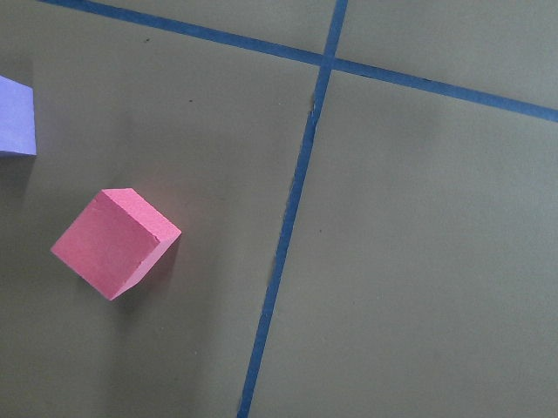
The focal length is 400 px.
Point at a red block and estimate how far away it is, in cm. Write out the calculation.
Location: (116, 243)
Opposite edges: (83, 278), (149, 203)
Apparent size = √((149 - 83)² + (278 - 203)²) = 100 px
Physical size ≈ 7.9 cm
Depth = focal length × physical size / apparent size = 400 × 7.9 / 100 = 31.6 cm
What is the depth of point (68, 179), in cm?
36.1
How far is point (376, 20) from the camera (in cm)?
34.9
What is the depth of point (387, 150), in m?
0.355
